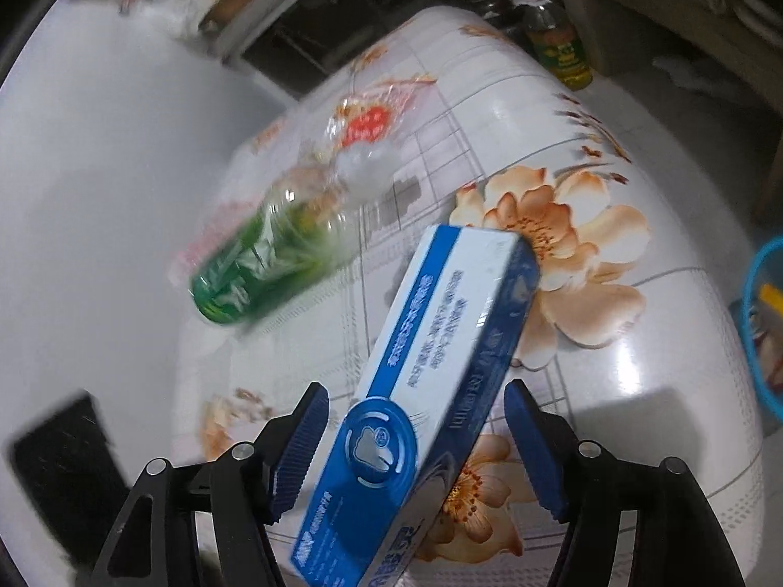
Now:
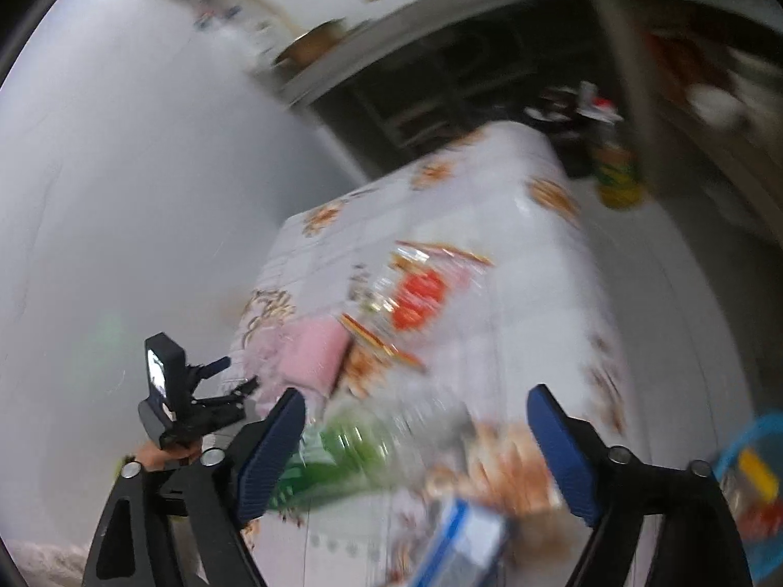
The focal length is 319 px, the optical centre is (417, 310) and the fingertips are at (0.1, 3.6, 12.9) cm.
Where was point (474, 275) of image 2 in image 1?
[420, 92]
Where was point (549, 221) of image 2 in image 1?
[486, 42]
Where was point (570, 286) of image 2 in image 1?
[522, 67]
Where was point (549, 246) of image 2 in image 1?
[490, 52]
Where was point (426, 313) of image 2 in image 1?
[375, 135]
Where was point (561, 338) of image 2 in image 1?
[525, 94]
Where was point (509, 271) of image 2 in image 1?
[455, 76]
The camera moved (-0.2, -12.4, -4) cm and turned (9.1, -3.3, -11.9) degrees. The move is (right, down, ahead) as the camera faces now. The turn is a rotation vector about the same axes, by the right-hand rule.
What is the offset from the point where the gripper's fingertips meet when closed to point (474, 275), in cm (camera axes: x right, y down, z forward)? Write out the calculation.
Match in image 1: (420, 92)
Lens distortion: too large to triangulate
Depth ≈ 32.1 cm
Right of the camera ≈ 5.9 cm
Down from the camera ≈ -3.6 cm
From the fingertips = (right, down, depth) − fingertips = (5.9, -3.6, 32.1) − (0.1, 3.6, 12.9) = (5.8, -7.2, 19.2) cm
Between the fingers? no
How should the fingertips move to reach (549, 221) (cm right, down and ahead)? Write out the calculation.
Match in image 1: (486, 42)
Lens distortion: too large to triangulate
Depth ≈ 31.3 cm
Right of the camera ≈ 14.2 cm
Down from the camera ≈ -9.6 cm
From the fingertips = (right, down, depth) − fingertips = (14.2, -9.6, 31.3) − (0.1, 3.6, 12.9) = (14.1, -13.2, 18.4) cm
Between the fingers? no
